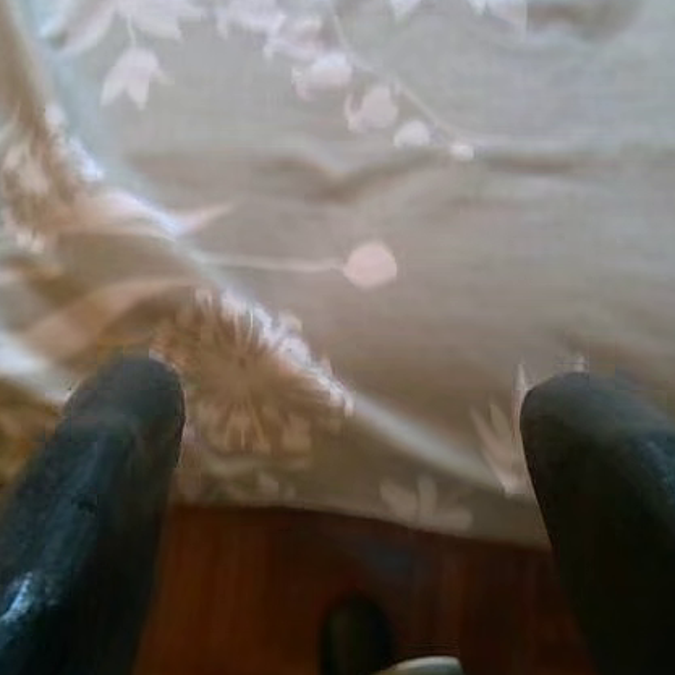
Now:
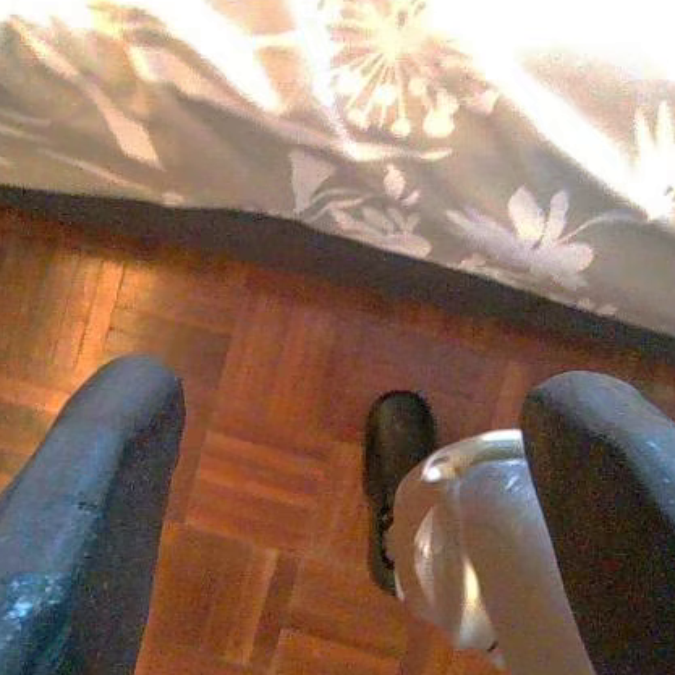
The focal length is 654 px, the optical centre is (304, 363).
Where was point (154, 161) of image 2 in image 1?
hidden
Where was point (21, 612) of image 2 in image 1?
on the gripper
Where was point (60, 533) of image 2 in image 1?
on the gripper
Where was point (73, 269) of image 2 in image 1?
out of view
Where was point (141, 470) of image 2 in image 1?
on the gripper
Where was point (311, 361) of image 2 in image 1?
[249, 583]
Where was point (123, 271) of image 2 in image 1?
hidden
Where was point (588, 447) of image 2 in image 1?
on the gripper
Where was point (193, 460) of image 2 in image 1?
out of view
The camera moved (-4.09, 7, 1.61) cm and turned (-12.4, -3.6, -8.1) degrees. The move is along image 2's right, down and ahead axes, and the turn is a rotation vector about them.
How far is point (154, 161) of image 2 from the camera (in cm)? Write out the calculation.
Same point in image 1: hidden, so can't triangulate
Depth ≈ 33.3 cm
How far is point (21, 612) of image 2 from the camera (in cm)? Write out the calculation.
Same point in image 1: it moves with the camera, so can't triangulate
Depth ≈ 5.4 cm
